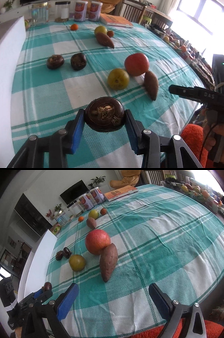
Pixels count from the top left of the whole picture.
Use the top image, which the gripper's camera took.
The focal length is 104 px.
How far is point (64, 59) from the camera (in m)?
0.246
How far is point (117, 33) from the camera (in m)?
0.465
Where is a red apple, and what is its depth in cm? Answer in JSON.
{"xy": [136, 64], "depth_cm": 24.6}
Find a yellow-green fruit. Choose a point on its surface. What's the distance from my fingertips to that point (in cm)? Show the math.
Where the fingertips would meet: pixel (103, 111), depth ≈ 13.1 cm
Yellow-green fruit: pixel (118, 78), depth ≈ 21.6 cm
Forward = object depth − fingertip depth = 21.6 − 13.1 = 8.5 cm
Right of the fingertips ≈ 2.9 cm
Down from the fingertips ≈ -4.7 cm
Straight-line distance = √(forward² + right² + down²) = √(8.5² + 2.9² + (-4.7)²) = 10.1 cm
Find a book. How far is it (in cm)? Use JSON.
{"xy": [115, 21], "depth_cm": 53.7}
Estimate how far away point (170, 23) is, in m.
2.180
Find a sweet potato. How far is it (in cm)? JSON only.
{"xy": [151, 85], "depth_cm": 24.4}
